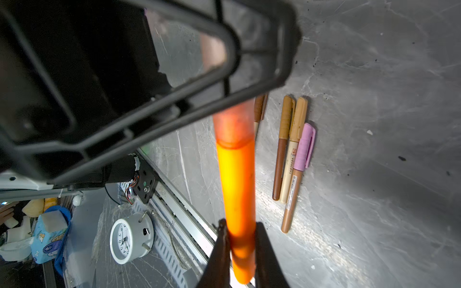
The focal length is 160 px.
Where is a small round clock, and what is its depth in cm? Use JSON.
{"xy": [132, 232], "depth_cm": 32.4}
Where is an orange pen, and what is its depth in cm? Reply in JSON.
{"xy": [242, 244], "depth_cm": 7.9}
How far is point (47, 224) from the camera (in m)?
0.572
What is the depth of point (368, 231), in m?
0.175
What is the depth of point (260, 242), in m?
0.073
